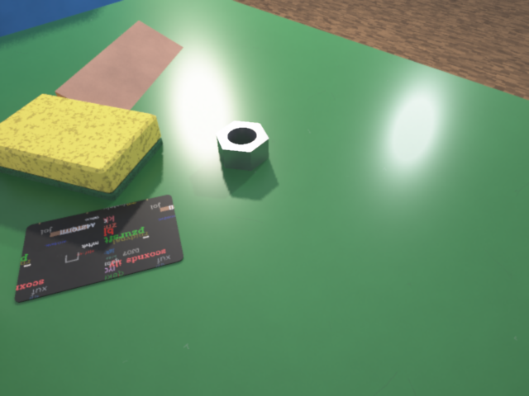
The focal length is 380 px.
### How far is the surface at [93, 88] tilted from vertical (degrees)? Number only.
61

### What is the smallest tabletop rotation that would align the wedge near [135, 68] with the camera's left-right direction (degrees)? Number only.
77

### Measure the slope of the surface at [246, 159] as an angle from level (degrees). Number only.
90

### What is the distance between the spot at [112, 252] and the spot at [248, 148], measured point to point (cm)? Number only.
10.4

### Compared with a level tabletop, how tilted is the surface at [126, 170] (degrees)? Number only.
86

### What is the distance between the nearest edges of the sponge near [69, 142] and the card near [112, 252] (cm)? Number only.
0.5

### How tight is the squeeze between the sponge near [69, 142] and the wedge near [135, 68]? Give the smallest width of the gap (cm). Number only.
0.5

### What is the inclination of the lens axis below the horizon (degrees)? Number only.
45

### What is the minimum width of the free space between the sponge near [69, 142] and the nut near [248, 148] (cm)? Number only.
4.3

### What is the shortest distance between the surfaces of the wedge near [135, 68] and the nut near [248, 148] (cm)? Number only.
9.1

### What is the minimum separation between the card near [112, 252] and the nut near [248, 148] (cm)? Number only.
4.2

